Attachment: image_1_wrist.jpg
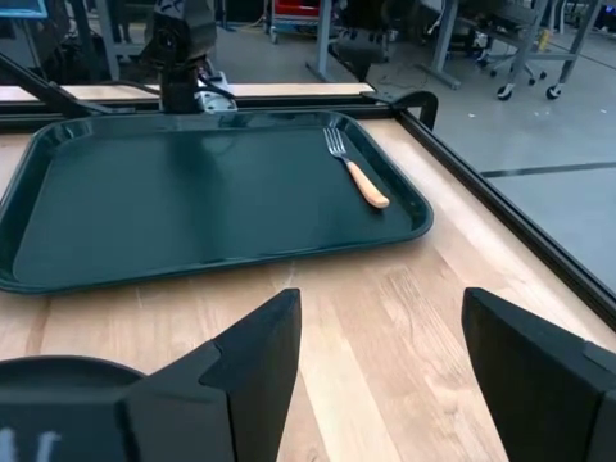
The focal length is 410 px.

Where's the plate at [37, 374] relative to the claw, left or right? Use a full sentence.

For alignment with the plate at [37, 374], the direction of travel is left.

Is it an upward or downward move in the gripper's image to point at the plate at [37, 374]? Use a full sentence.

For pointing at the plate at [37, 374], the required shift in the wrist image is down.

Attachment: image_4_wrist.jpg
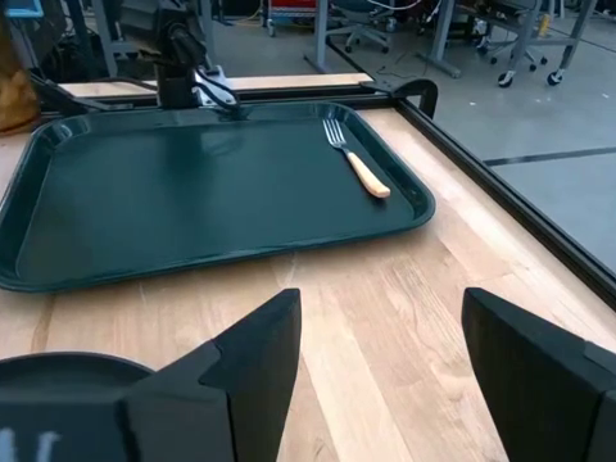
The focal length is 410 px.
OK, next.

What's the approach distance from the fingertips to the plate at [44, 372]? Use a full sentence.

Moving straight along its axis, the tool tip reaches the level of the plate at [44, 372] after 12.8 cm.

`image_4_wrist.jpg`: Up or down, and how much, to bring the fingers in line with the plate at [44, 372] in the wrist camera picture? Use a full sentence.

In the eye-in-hand camera, the up/down gap between the gripper's aim and the plate at [44, 372] is 12.9 cm down.

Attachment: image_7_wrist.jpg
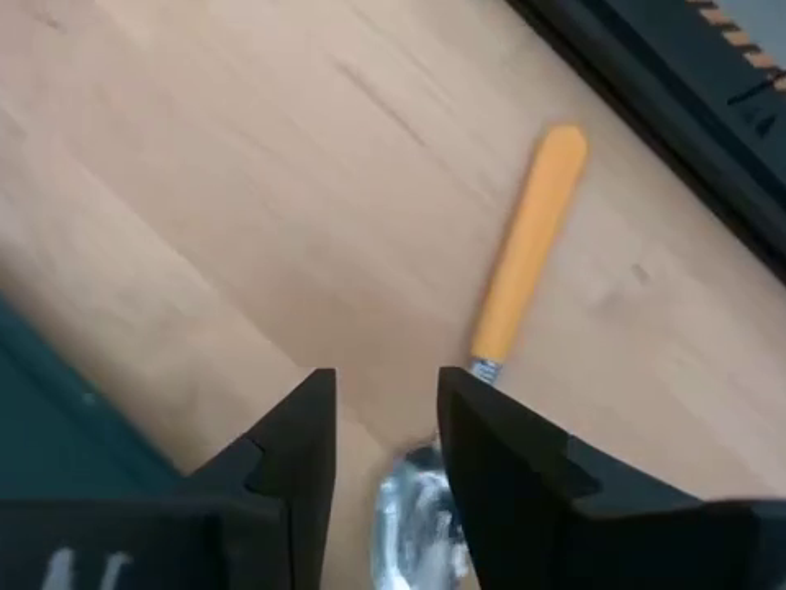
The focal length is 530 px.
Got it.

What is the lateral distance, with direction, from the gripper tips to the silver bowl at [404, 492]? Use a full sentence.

Taken left-right from the claw, the silver bowl at [404, 492] is located 1.7 cm right.

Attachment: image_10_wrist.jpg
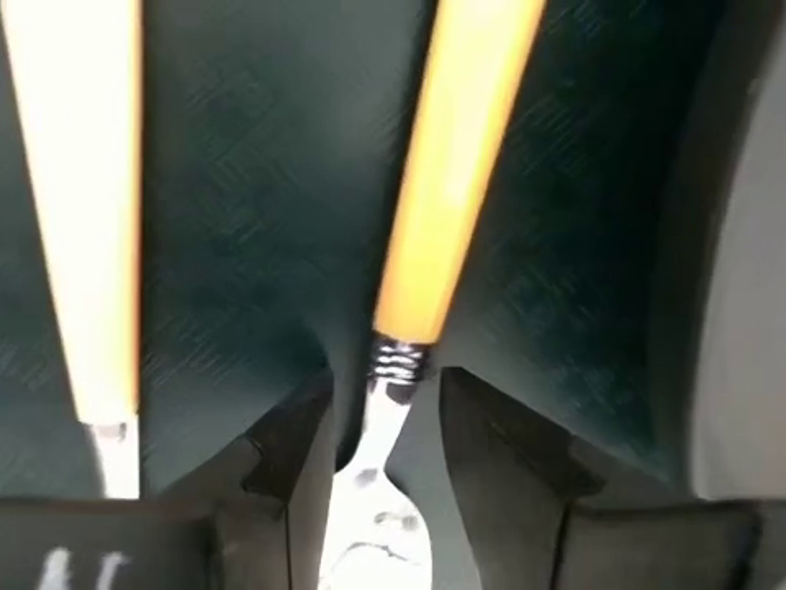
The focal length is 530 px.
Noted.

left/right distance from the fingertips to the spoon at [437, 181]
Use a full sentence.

The off-center distance of the spoon at [437, 181] from the gripper centerline is 0.7 cm right.

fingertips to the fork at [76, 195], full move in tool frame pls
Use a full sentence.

Expressed in the hand's own frame, the displacement to the fork at [76, 195] is 5.0 cm left, 4.2 cm up and 1.5 cm back.

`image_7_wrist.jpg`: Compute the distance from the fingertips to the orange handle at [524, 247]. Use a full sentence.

The distance from the fingertips to the orange handle at [524, 247] is 12.0 cm.

